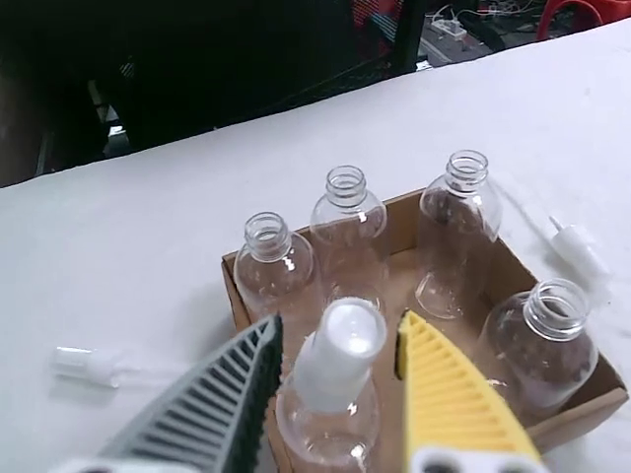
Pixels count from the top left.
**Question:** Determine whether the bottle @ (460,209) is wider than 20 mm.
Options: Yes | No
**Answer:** Yes

